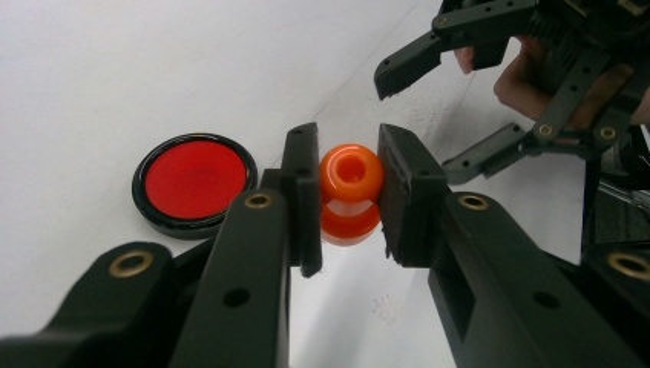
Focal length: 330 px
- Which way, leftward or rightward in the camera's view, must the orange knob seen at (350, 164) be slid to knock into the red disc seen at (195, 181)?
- leftward
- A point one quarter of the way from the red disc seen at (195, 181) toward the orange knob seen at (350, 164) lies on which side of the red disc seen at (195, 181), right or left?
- right
